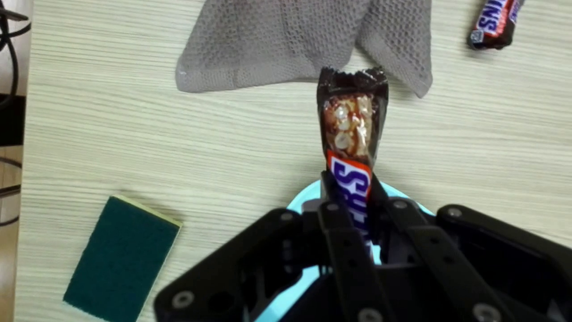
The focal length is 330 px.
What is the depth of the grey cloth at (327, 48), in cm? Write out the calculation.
Actual size ≈ 21.8 cm
Opposite edges: (184, 48), (430, 48)
Apparent size = 430 - 184 = 246 px
Depth = focal length × actual size / apparent size = 330 × 21.8 / 246 = 29.2 cm
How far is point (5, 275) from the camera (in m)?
1.09
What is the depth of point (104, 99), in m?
0.31
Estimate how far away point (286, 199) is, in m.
0.32
